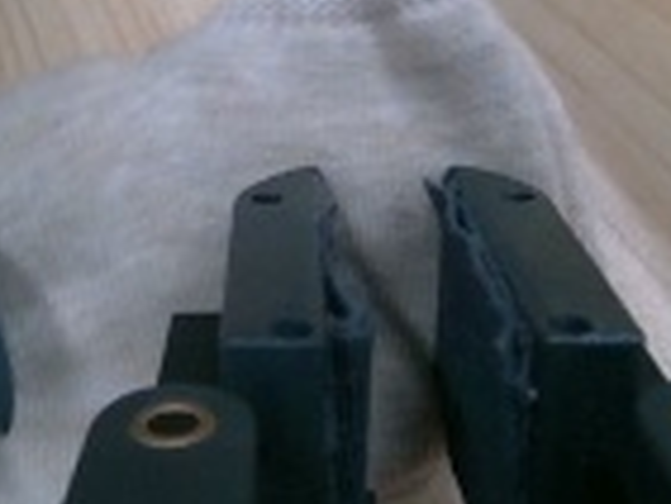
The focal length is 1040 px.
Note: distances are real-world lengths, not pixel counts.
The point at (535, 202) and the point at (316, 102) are 0.8 inches apart.
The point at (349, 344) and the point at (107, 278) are 1.1 inches apart.
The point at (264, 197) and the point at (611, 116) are 2.6 inches apart.
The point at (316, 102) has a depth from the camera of 3.6 inches.
